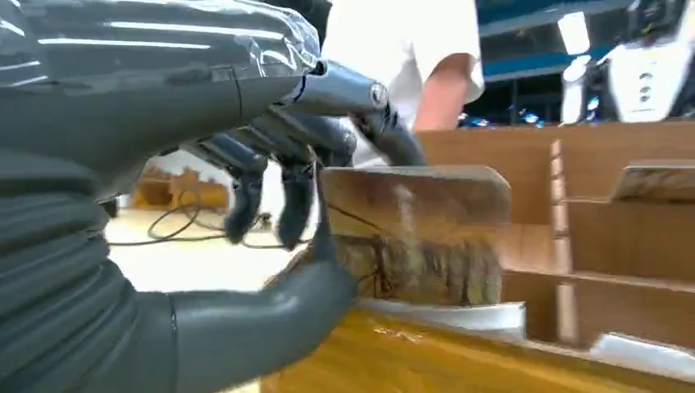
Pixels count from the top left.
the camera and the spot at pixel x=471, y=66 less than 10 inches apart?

No.

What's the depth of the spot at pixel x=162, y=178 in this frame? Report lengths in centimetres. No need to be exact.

Roughly 88 centimetres.

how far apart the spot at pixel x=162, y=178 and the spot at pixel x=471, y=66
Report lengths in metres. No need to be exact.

Roughly 0.75 metres.

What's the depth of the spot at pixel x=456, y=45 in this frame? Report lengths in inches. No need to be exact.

Roughly 25 inches.

